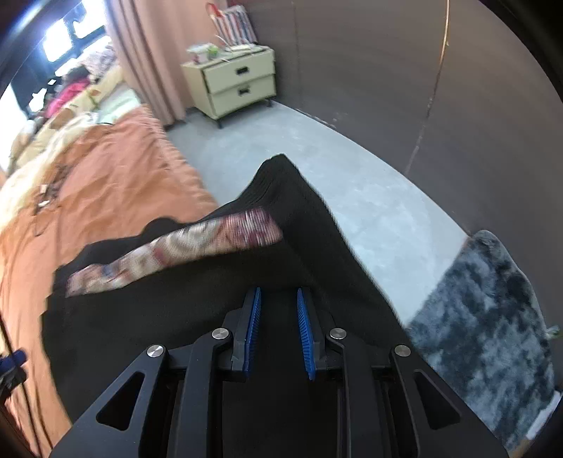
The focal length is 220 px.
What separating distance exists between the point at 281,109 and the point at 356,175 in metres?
0.765

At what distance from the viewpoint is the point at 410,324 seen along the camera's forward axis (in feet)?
1.905

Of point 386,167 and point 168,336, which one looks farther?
point 386,167

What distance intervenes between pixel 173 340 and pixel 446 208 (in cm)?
109.2

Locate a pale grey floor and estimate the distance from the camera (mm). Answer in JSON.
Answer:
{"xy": [317, 166], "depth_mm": 972}

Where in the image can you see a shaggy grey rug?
(486,317)

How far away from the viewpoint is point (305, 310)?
0.098m

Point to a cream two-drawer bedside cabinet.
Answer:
[236, 83]

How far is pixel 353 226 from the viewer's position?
786mm

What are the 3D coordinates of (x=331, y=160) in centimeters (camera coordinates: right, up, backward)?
(24.7, 36.8, -98.7)

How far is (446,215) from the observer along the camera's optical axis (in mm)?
775

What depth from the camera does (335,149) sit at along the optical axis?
1.035 meters

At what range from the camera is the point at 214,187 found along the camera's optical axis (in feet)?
3.035

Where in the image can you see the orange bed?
[116, 183]

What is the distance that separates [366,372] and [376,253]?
2.411 ft

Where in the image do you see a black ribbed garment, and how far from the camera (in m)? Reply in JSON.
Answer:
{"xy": [176, 310], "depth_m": 0.136}

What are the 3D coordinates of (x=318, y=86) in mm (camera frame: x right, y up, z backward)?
(215, 847, -1005)

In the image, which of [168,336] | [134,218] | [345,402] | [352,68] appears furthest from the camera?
[352,68]

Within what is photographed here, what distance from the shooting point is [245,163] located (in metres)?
0.999

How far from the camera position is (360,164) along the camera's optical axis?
37.91 inches

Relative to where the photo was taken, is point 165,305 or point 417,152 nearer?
point 165,305

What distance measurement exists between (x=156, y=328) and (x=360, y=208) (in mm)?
828
